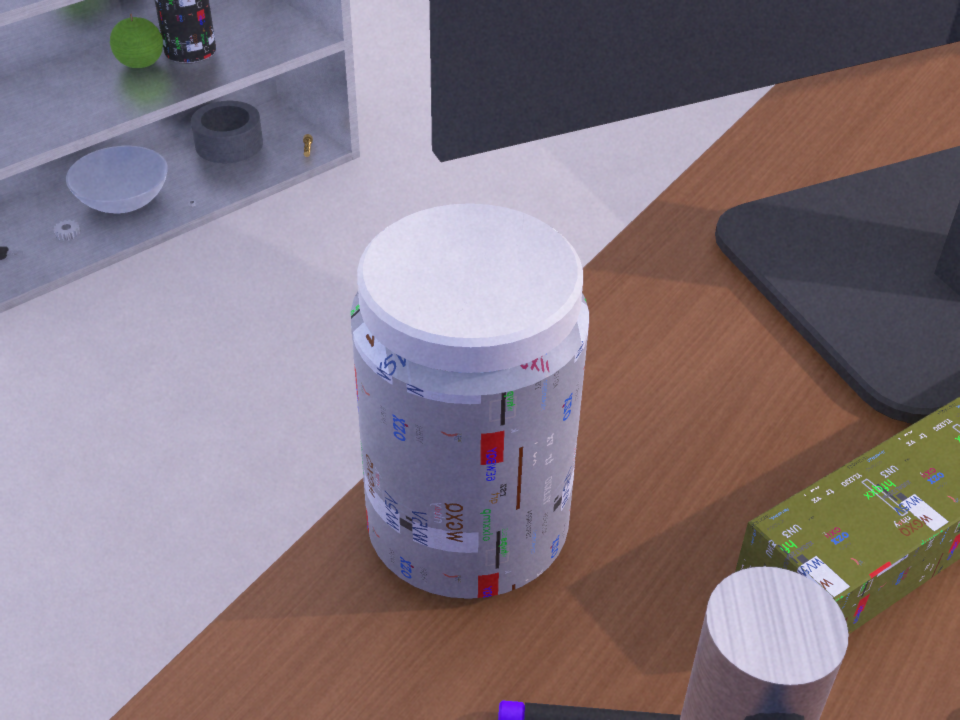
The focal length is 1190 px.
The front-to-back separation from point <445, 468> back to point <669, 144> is 154 cm.
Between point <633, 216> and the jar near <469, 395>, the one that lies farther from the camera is point <633, 216>.
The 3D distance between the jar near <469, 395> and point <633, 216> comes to 146 cm.
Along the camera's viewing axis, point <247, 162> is 187 cm out.
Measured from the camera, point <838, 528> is 44 cm away.
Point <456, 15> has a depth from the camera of 39 cm.
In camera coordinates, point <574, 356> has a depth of 40 cm.
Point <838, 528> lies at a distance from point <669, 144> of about 157 cm.
